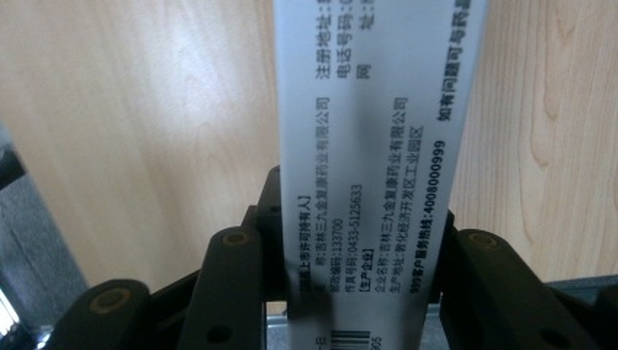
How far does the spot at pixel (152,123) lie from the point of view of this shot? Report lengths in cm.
20.2 cm
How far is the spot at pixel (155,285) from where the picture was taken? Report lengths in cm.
25.6 cm
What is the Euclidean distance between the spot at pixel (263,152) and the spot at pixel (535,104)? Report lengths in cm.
17.9 cm
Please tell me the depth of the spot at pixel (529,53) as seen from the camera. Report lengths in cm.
18.9 cm
